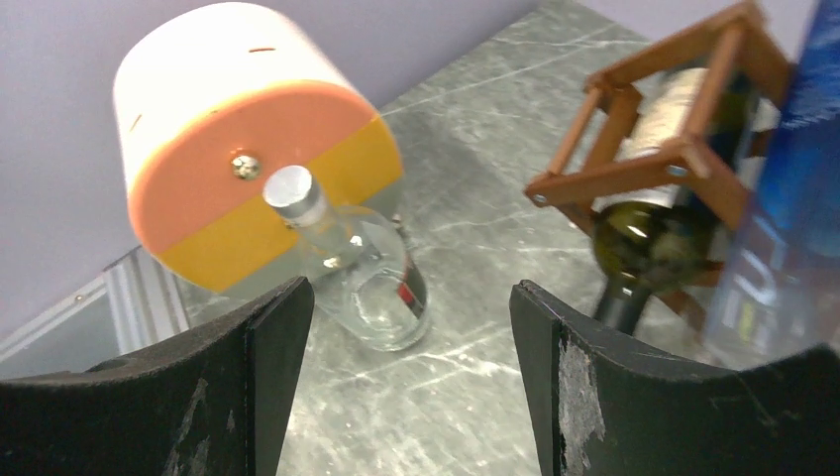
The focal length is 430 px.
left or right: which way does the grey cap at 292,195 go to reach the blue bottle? right
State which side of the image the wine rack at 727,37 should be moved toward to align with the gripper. left
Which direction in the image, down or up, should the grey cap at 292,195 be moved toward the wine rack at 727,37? up
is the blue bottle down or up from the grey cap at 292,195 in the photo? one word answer down
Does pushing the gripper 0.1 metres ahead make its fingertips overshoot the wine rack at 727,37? Nope.
